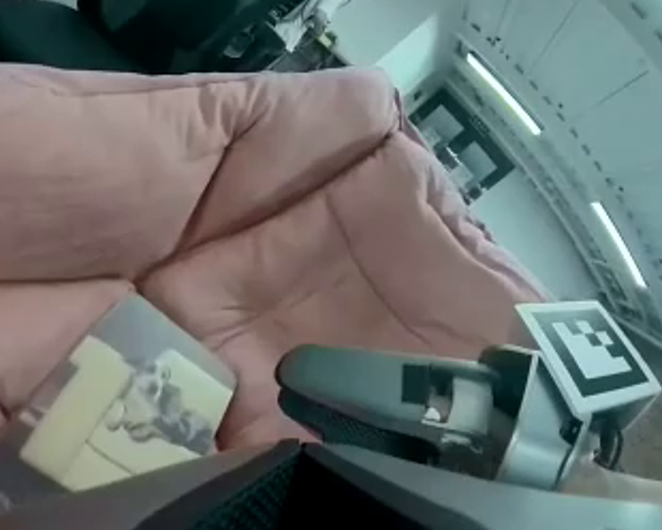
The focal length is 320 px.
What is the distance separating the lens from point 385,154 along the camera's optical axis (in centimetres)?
49.1

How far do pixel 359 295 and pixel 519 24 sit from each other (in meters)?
4.15

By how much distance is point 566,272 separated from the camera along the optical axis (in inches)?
184.81

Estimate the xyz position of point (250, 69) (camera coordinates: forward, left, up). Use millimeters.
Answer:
(725, 189, 491)

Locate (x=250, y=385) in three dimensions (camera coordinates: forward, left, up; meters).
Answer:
(0.373, 0.098, -0.150)

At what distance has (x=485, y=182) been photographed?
4.92 meters

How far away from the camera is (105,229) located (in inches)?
10.79

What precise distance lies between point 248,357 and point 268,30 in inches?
25.05

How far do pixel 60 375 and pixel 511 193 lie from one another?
5.65 meters

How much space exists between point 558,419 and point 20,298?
40.4 cm

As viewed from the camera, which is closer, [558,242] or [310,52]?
[310,52]

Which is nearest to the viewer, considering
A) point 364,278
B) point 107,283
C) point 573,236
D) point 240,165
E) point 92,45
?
point 107,283

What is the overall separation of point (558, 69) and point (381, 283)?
13.469 ft

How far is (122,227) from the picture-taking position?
0.29 m

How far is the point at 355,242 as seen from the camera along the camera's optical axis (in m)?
0.47

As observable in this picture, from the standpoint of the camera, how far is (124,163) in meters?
0.27

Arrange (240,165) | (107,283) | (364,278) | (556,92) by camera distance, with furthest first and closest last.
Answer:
(556,92), (364,278), (240,165), (107,283)

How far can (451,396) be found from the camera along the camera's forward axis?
14.8cm

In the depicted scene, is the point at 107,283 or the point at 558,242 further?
the point at 558,242

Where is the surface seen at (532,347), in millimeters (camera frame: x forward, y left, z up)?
(141, -98, -38)

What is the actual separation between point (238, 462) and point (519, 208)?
5.65 m

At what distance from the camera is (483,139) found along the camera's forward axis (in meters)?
4.85

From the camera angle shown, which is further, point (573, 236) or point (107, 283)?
point (573, 236)
